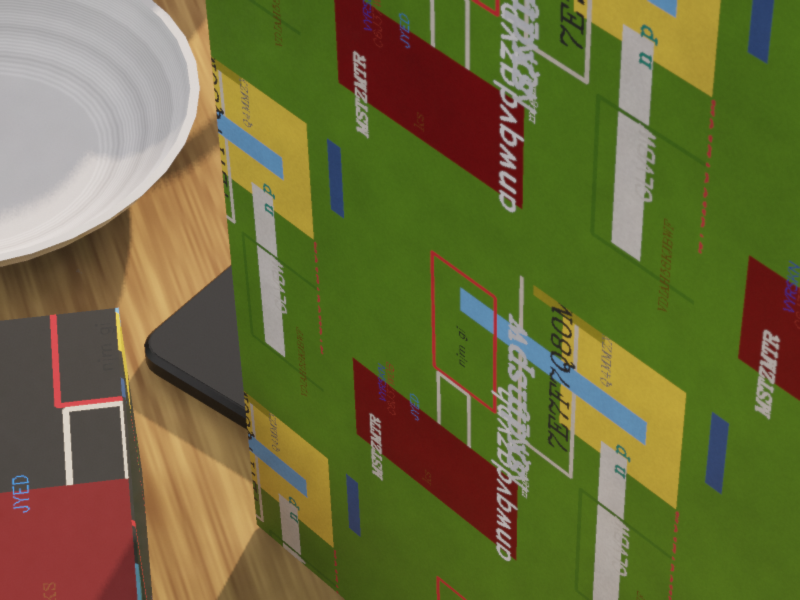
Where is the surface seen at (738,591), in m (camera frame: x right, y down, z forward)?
(0.073, 0.063, 0.547)

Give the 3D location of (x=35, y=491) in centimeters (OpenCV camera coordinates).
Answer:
(-9.3, 4.9, 64.5)

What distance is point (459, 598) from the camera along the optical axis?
65.2 centimetres

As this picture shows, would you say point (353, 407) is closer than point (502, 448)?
No

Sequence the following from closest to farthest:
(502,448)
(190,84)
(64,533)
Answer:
(502,448), (64,533), (190,84)

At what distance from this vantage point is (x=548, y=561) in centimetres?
60.5

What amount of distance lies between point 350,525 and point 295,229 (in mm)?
102

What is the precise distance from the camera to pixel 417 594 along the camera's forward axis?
0.670m

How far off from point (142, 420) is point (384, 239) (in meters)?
0.195

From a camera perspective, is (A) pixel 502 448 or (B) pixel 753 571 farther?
(A) pixel 502 448

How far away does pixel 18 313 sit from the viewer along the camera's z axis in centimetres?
79.0

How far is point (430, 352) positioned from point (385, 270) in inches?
0.88

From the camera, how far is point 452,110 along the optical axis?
534mm

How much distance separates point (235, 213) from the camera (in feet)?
2.083

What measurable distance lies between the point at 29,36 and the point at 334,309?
0.287 meters

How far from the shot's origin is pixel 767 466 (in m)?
0.513

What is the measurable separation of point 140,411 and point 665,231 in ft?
0.973

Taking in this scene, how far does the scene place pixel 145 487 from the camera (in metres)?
0.739

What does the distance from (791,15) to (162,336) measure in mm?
367

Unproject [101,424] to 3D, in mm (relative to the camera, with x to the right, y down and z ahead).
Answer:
(-78, 33, 661)

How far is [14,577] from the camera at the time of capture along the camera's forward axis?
626mm

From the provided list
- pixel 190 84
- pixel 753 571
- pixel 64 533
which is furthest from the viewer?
pixel 190 84
